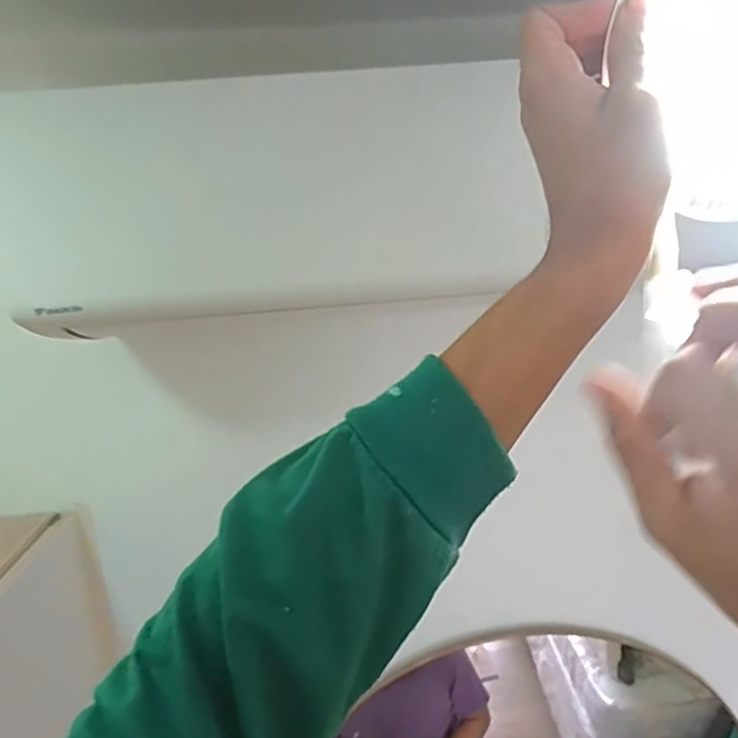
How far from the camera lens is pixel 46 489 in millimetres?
1083

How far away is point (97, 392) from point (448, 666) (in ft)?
3.90

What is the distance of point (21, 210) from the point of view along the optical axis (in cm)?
67.2

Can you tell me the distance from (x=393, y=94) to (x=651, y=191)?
1.784ft

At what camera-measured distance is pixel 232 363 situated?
45.66 inches

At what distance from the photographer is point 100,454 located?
3.618 ft

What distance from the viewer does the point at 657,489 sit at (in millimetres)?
244

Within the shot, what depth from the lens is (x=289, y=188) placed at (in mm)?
770

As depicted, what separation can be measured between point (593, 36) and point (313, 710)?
0.34 m

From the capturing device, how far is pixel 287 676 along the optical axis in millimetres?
258

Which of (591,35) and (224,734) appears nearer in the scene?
(224,734)

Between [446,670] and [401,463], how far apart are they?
1.61 metres

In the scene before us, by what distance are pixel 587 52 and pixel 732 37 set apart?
0.254 ft

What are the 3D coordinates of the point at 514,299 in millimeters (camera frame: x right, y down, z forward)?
(67, -32, 287)

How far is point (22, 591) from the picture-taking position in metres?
0.78

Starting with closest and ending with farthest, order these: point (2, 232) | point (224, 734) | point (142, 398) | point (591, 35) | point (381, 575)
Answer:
1. point (224, 734)
2. point (381, 575)
3. point (591, 35)
4. point (2, 232)
5. point (142, 398)

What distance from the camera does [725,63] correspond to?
31.2 centimetres

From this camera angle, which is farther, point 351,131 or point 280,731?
point 351,131

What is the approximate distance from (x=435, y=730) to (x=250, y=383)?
43.95 inches

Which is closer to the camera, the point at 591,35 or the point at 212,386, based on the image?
the point at 591,35

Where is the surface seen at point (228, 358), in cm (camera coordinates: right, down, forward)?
(-24.8, -2.1, 114.9)

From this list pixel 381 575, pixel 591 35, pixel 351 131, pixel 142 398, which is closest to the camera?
pixel 381 575

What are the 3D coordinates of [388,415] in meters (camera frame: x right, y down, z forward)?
(0.009, 0.020, 0.282)
